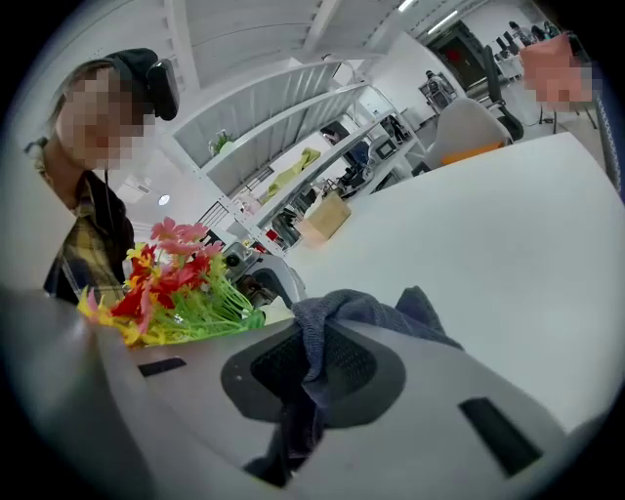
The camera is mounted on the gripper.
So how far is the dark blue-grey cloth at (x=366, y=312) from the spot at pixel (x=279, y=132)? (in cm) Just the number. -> 138.6
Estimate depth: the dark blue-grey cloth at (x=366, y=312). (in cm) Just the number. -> 10.2
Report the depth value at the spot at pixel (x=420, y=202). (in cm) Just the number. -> 21.0
